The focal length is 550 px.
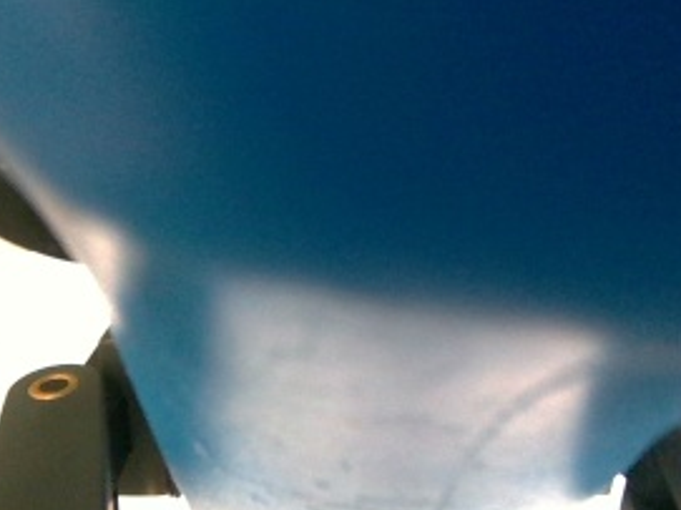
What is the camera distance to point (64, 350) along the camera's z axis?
290mm

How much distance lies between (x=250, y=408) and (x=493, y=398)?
2.7 centimetres

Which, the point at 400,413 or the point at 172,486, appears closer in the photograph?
the point at 400,413

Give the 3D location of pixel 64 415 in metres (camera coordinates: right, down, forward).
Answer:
(-0.034, 0.020, 0.065)

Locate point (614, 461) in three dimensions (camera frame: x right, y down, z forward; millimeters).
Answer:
(35, 27, 73)

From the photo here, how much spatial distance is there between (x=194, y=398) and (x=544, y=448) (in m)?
0.043

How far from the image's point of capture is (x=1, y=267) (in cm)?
110.8

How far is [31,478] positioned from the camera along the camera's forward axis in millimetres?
56

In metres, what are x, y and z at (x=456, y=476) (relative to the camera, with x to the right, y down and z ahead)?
(0.014, 0.028, 0.070)

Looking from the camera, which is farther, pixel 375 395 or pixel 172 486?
pixel 172 486

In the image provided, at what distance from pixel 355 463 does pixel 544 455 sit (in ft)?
0.075

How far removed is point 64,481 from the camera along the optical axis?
0.184 ft

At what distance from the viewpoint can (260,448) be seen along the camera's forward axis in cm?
6.9

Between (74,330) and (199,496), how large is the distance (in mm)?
248

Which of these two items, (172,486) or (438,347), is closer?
(438,347)

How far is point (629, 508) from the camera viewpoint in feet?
0.237

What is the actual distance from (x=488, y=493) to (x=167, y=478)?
4.7 cm

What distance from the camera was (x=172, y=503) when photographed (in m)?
0.249

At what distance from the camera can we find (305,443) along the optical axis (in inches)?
2.62

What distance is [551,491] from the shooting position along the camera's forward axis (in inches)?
3.00
